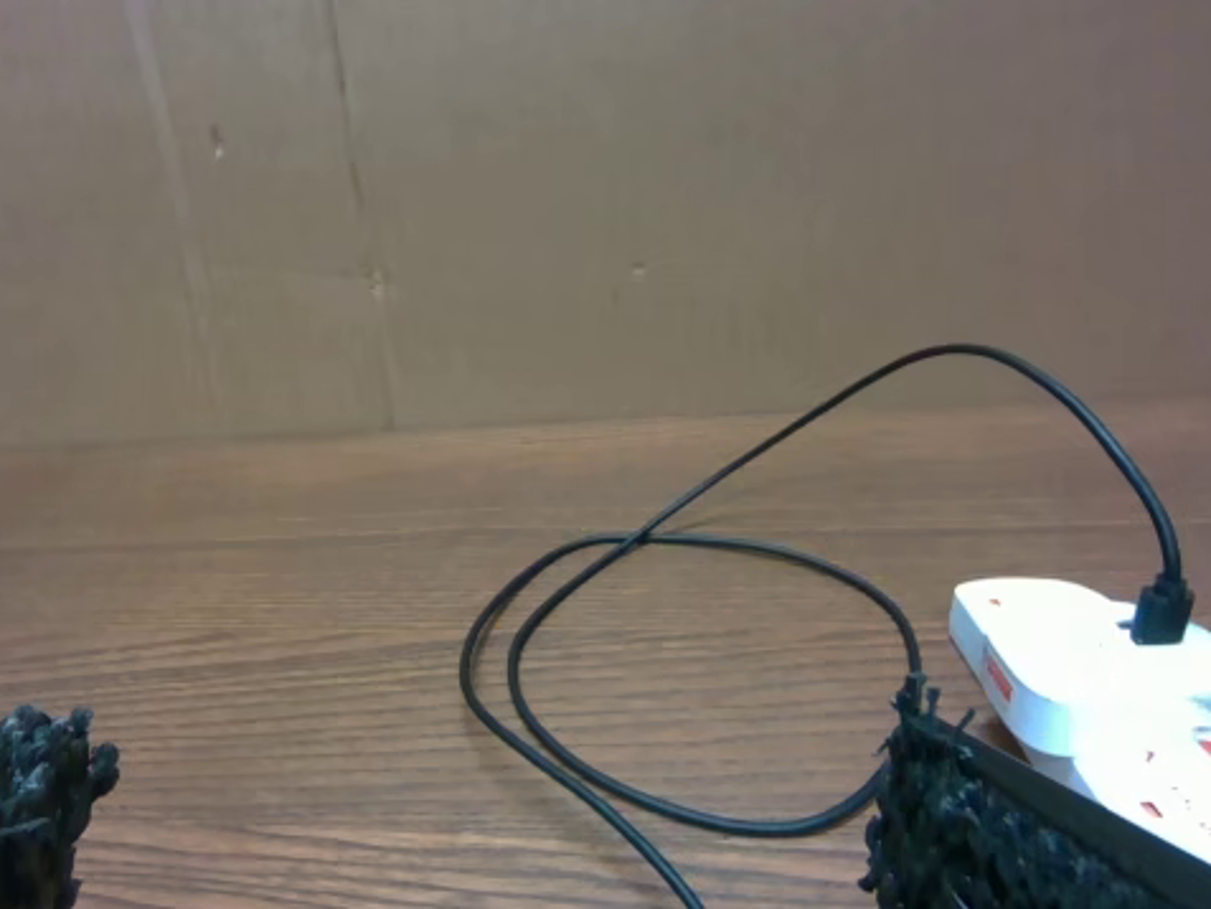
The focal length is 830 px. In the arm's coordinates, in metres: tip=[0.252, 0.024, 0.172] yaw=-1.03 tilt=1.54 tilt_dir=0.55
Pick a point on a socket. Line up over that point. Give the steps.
Socket: pixel (1075, 666)
Going straight down, the gripper lands: below the image
Error right in the image: about 0.181 m
Error up in the image: about 0.144 m
Image right, in the arm's axes = (cos(yaw), sin(yaw)) = (cos(-1.03), sin(-1.03)) = (0.515, -0.857)
Image up, in the arm's axes = (-sin(yaw), cos(yaw)) = (0.857, 0.515)
Move = error right * image right + error up * image up = 0.181 * (0.515, -0.857) + 0.144 * (0.857, 0.515) = (0.217, -0.081) m
Target = tip + move = (0.252, 0.024) + (0.217, -0.081) = (0.469, -0.057) m
Length of the move = sqrt(0.217^2 + (-0.081)^2) = 0.232 m
Lined up before the move (within 0.02 m)? 0.232 >= 0.02, so no
